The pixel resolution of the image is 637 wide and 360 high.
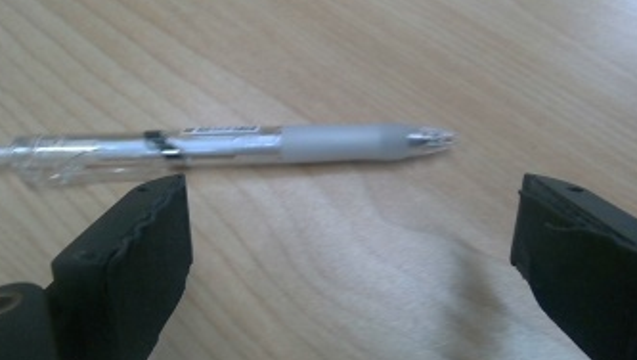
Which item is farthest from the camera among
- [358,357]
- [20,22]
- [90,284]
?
[20,22]

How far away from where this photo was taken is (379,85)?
147 mm

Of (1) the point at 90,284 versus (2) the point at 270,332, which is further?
(2) the point at 270,332

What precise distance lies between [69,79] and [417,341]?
0.491 feet

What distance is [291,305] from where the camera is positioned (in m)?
0.116

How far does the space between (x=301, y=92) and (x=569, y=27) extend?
10.4 centimetres

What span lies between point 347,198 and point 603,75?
10.2 centimetres

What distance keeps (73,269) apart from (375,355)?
7.7 cm

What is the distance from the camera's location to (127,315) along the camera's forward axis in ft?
0.220

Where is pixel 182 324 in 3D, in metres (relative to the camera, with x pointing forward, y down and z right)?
(0.114, 0.040, -0.037)

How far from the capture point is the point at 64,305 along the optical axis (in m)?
0.062

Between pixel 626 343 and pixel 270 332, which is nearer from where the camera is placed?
pixel 626 343

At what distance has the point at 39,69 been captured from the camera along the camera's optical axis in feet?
0.510

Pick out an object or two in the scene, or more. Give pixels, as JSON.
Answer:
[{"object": "clear pen", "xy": [226, 146]}]

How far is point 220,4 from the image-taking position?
167mm

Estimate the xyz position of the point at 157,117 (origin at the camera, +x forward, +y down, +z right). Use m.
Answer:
(0.144, -0.022, -0.056)

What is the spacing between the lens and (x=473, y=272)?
0.117m

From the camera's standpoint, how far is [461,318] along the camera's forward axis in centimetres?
11.2
